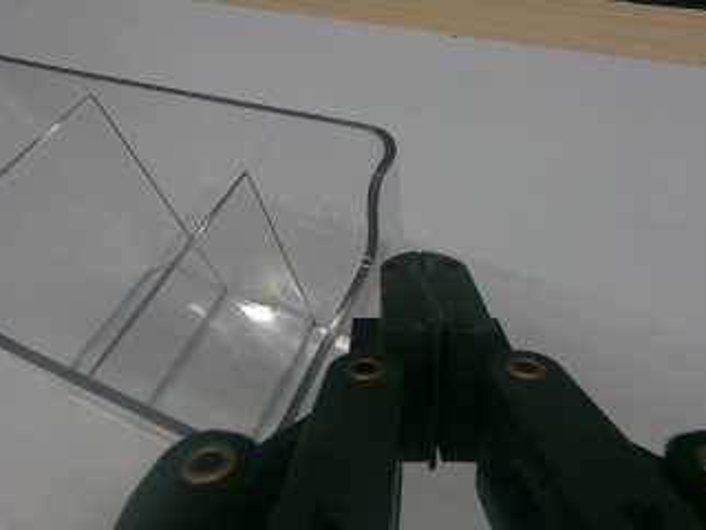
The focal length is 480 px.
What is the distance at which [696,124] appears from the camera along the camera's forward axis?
0.693 feet

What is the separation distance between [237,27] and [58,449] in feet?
0.89

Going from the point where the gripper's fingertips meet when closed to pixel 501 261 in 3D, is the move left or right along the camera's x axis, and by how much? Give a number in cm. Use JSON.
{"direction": "right", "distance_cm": 4.5}

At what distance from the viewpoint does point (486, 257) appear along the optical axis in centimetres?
19.0

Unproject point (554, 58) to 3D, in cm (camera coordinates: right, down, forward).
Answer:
(11.0, -11.2, 25.3)

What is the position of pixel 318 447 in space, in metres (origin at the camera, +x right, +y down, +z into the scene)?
(-0.004, 0.021, 0.057)

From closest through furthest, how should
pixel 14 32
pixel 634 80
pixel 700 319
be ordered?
pixel 700 319 → pixel 634 80 → pixel 14 32

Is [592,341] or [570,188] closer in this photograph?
[592,341]

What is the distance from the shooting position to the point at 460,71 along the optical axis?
10.19 inches

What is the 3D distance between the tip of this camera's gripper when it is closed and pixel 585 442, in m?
0.06

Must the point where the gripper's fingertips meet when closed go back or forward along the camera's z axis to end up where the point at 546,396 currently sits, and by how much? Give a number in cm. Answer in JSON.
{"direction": "back", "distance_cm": 4.8}

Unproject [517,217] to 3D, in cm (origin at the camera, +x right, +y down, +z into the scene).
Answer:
(6.9, -2.0, 19.8)

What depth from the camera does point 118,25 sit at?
350 mm

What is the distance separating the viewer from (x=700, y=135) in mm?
207

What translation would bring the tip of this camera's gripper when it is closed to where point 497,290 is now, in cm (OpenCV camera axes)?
(4.1, 0.3, 6.9)

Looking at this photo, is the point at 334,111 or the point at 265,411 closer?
the point at 265,411

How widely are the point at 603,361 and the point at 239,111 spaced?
139 millimetres

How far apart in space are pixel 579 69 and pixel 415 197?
120mm

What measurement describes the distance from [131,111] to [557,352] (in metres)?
0.15

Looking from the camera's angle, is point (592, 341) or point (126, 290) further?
point (126, 290)

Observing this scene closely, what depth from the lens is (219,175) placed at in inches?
4.96

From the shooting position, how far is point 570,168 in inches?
8.20

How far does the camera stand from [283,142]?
10.4 centimetres

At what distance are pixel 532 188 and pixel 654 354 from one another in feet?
0.27

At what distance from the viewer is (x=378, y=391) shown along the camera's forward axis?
0.215ft

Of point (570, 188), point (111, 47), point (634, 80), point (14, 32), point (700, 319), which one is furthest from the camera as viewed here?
point (14, 32)

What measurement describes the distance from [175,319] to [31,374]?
0.190 feet
